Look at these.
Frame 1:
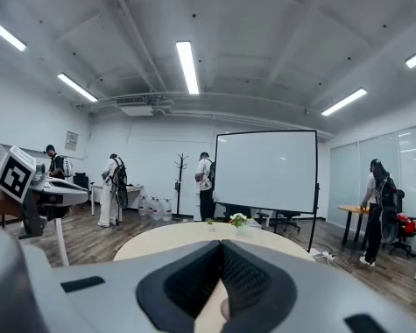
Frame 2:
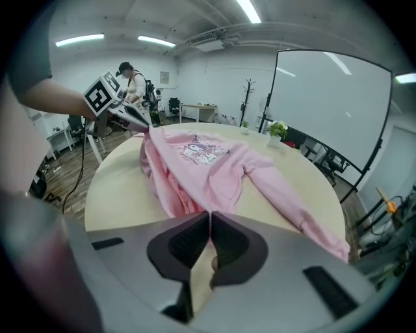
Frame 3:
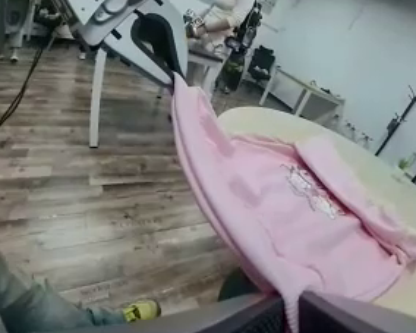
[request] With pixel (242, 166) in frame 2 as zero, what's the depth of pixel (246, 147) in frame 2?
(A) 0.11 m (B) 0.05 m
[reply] (A)
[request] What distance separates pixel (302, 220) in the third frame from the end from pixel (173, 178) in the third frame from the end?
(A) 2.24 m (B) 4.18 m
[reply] (B)
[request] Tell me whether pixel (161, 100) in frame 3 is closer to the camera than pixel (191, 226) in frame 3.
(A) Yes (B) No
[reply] (B)
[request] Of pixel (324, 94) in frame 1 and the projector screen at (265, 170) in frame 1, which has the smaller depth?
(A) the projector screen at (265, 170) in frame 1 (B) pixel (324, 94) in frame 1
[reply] (A)
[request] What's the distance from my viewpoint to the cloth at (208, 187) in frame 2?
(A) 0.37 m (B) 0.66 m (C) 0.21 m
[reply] (C)
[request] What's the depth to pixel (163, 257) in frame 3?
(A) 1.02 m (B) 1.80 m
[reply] (A)
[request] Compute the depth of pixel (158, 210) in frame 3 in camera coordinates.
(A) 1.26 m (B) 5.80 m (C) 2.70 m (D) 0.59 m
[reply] (A)
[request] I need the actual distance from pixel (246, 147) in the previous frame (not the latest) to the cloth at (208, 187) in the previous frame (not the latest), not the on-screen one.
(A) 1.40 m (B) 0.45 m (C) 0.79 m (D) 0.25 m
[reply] (D)
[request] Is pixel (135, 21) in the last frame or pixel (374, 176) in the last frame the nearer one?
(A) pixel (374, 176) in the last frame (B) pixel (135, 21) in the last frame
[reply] (B)
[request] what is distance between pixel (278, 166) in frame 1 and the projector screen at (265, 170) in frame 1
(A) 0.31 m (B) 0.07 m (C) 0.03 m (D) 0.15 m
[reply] (D)
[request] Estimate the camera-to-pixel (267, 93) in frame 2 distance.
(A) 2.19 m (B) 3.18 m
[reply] (A)
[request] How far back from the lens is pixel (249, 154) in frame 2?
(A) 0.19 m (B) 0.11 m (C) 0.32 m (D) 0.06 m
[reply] (C)
